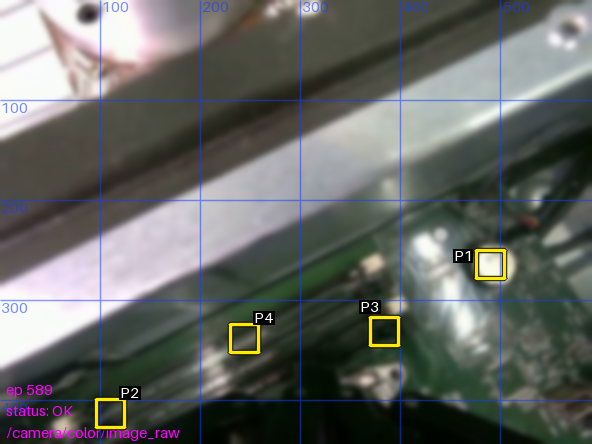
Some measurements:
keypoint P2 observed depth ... 7 inches
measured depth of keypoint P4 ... 7 inches
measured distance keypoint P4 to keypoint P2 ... 3 inches
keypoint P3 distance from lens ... 7 inches
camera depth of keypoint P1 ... 7 inches
